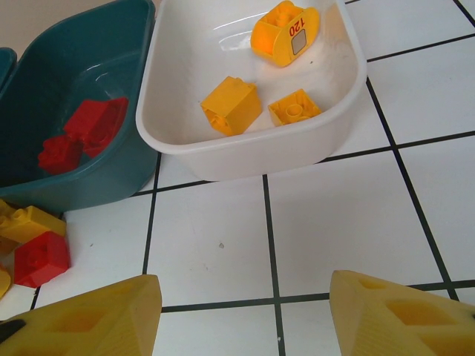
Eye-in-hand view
keeping the gripper still, which horizontal direction in the frame should the white tub at (200, 46) go to line up with it?

right

Should the gripper move to the right or to the left in order to line up with the red lego at (41, 259)?

left

If you start at the white tub at (200, 46) and move toward the red lego at (41, 259) in the picture, do you go down or up?

down

would the gripper's fingertips end up beyond the white tub at (200, 46) after going 0.6 m forward? Reply YES or NO.

YES

Which is it for the red lego at (41, 259) to reach the white tub at (200, 46): farther from the camera, or closer to it?

farther

